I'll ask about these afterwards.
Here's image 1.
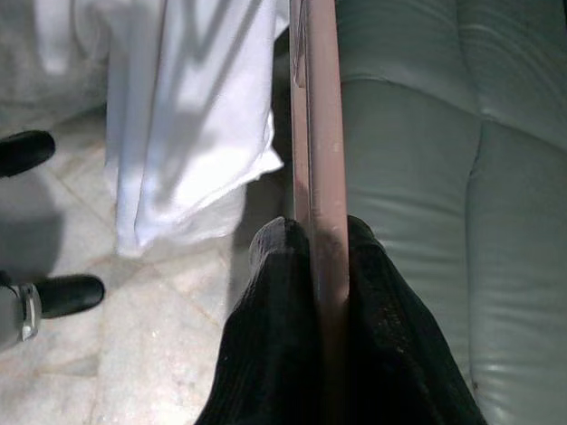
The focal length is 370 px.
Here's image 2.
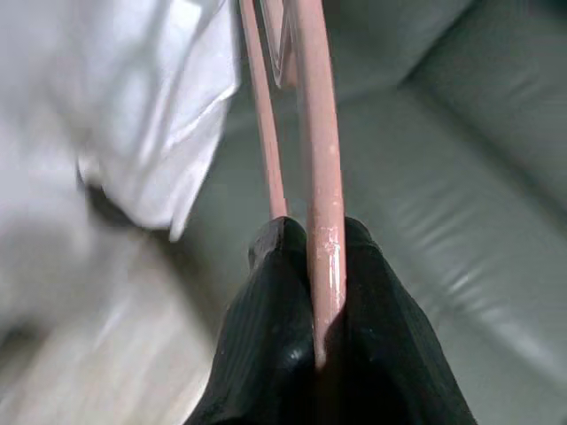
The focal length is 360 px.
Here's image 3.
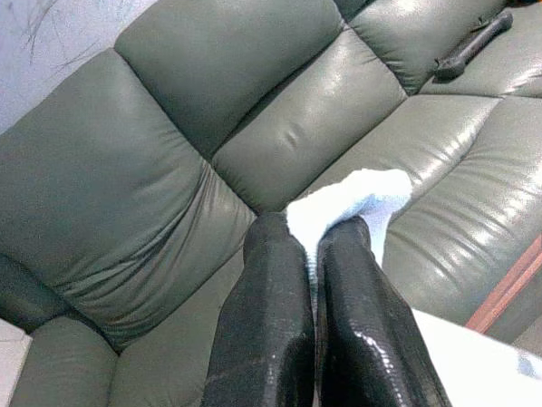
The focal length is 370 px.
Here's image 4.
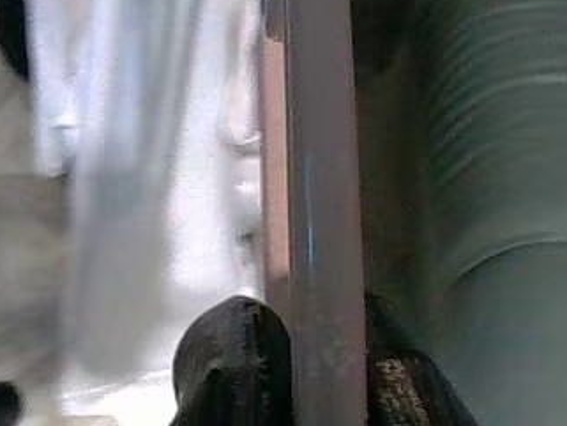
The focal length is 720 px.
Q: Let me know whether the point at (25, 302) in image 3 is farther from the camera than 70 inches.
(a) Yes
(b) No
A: (b) No
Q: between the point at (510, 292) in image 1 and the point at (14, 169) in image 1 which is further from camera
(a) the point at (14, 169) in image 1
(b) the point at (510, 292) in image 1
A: (a) the point at (14, 169) in image 1
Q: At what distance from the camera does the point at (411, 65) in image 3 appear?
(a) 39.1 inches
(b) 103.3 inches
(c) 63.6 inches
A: (a) 39.1 inches
